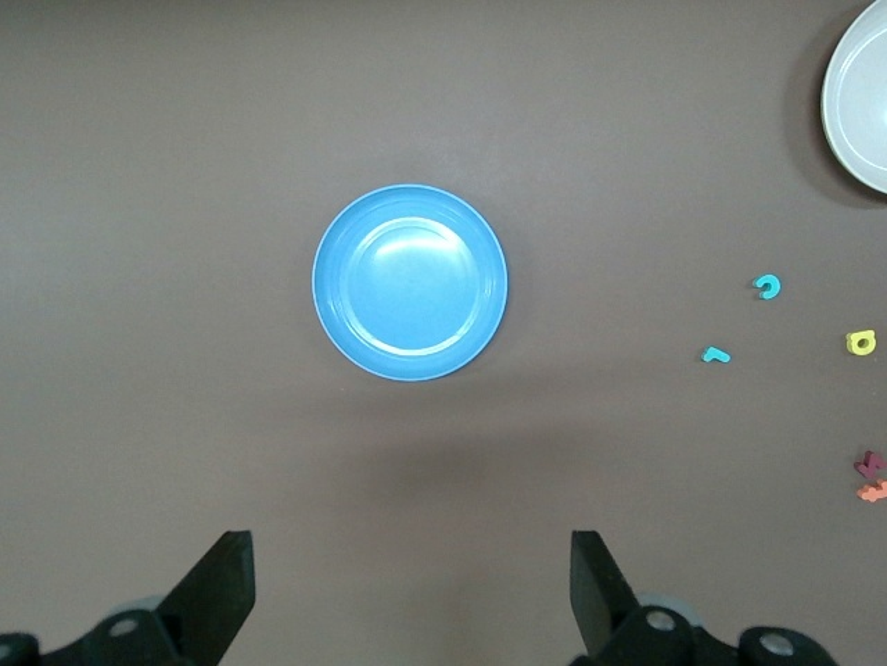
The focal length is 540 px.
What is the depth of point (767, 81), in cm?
52.7
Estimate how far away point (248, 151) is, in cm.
55.2
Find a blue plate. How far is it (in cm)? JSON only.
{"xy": [410, 282], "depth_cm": 56.0}
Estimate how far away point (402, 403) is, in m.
0.58
